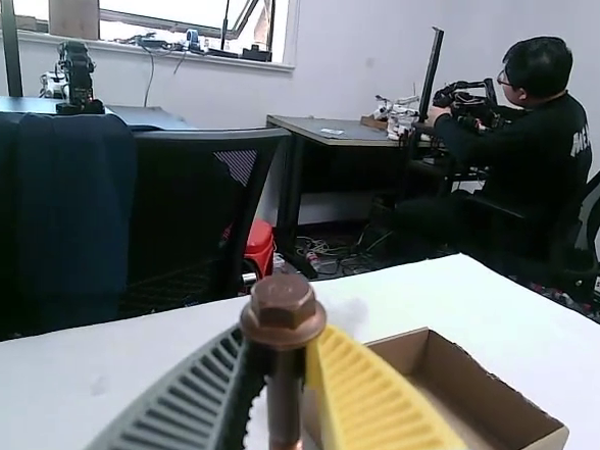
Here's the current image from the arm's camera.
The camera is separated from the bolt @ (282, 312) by 10.0 cm.
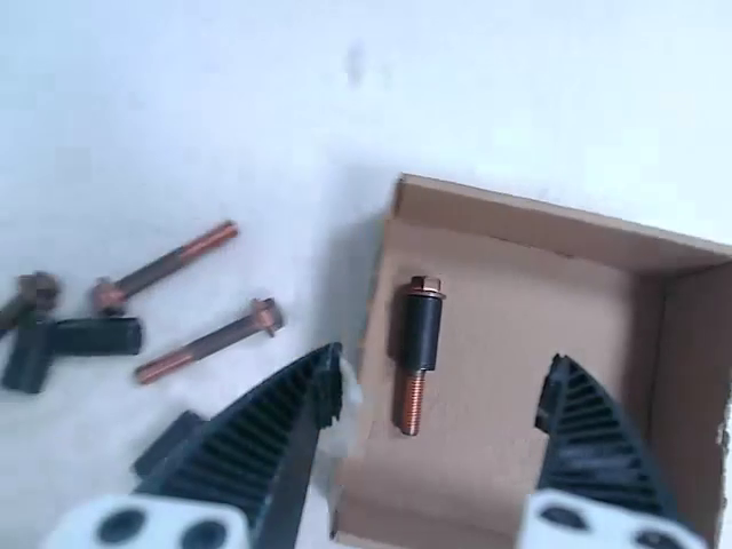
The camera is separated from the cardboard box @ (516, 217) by 21.7 cm.
